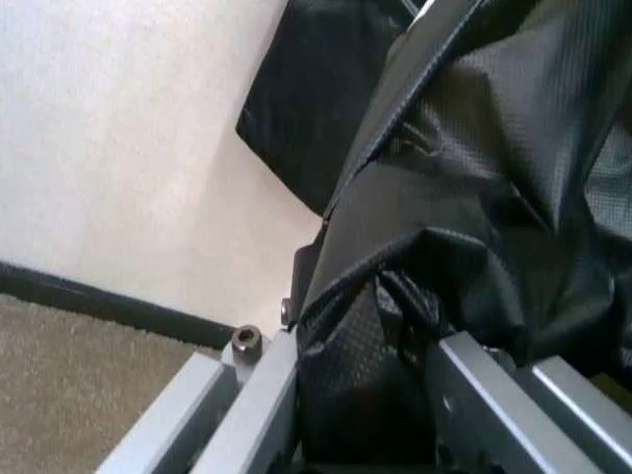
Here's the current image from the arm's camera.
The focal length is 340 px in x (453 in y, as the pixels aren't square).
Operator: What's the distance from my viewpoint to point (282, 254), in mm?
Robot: 472 millimeters
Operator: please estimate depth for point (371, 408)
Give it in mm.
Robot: 81 millimeters
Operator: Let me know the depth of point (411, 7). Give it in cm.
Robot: 23.7 centimeters
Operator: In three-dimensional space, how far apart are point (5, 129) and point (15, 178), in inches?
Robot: 1.9 inches
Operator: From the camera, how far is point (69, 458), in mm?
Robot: 404 millimeters
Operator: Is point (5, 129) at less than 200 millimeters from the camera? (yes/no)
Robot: no
